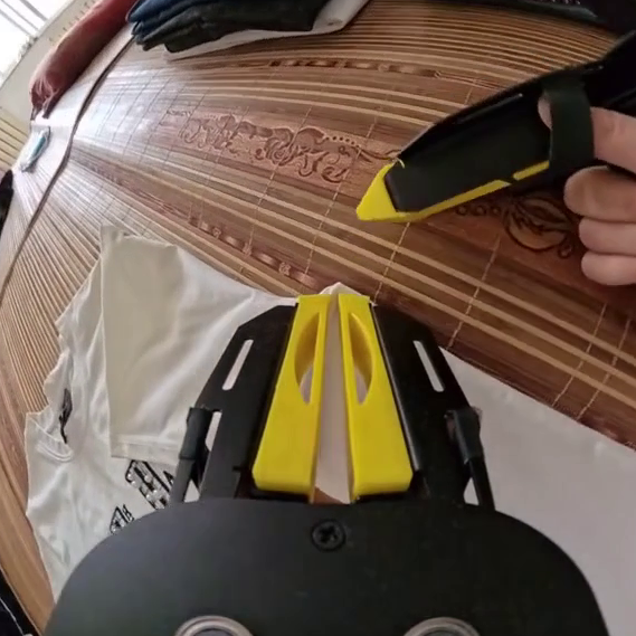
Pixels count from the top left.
> distance from camera to pixel <70, 421>?
That's 35.9 centimeters.
> Pixel <291, 91> is how far from the camera?
28.3 centimeters from the camera.
> How far away does pixel <351, 58> sit from the point where this was shot?
Close to 26.0 centimeters.
> Distance of pixel <252, 125> from the lens?
Roughly 30.1 centimeters from the viewpoint.
> Find the depth of pixel <508, 416>.
About 19.0 centimeters from the camera.
> What's the z-distance of pixel <95, 417> from the camera?
Roughly 35.0 centimeters.
> If you stretched a string from pixel <199, 348> straight to pixel <252, 125>, how long would it be?
About 24.2 centimeters, straight-line.
> From the camera, how far is pixel <199, 348>?
Looks like 29.9 centimeters.
